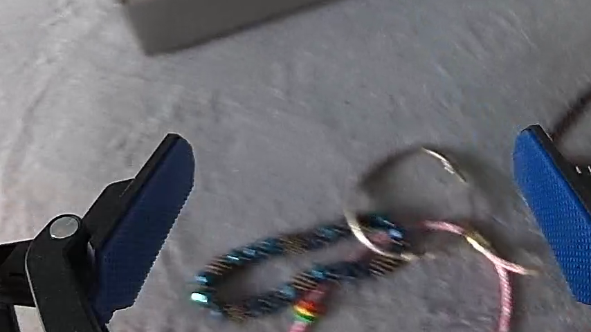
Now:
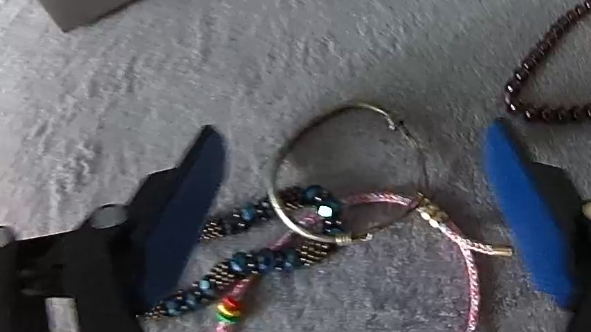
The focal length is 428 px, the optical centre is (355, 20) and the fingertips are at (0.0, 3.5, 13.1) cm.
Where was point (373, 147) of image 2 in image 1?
[432, 185]
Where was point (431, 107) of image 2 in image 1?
[479, 156]
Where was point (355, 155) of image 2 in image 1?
[417, 191]
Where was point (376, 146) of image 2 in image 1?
[435, 184]
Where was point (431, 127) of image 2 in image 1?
[478, 172]
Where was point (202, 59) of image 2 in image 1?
[285, 99]
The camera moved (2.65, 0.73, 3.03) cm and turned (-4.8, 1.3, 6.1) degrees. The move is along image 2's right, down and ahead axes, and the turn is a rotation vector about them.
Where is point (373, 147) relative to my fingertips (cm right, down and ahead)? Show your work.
In image 1: (432, 185)
Lens distortion: too large to triangulate
Depth by eye ≈ 13.0 cm
Right of the camera ≈ 0.6 cm
Down from the camera ≈ 4.0 cm
Offset = (right, down, depth) - fingertips = (0.6, 4.0, 13.0) - (0.0, 3.5, 13.1) = (0.6, 0.5, -0.1) cm
Would the fingertips close on that exact spot? yes
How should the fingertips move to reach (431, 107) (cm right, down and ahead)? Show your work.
In image 1: (479, 156)
Lens distortion: too large to triangulate
Depth by eye ≈ 13.7 cm
Right of the camera = (x - centre x) · depth / focal length = (431 - 355) · 13.7 / 428 = 2.4 cm
Down from the camera = (y - centre y) · depth / focal length = (107 - 20) · 13.7 / 428 = 2.8 cm
Offset = (right, down, depth) - fingertips = (2.4, 2.8, 13.7) - (0.0, 3.5, 13.1) = (2.4, -0.7, 0.6) cm
Would the fingertips close on that exact spot? maybe
